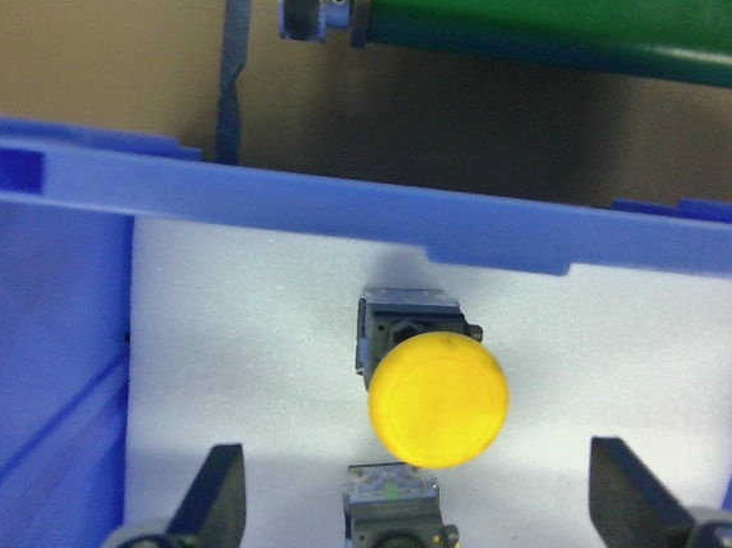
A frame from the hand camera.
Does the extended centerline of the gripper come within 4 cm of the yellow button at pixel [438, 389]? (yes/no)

Yes.

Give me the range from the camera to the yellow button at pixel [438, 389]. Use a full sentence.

Relative to the camera, the yellow button at pixel [438, 389] sits at a depth of 15.9 cm.

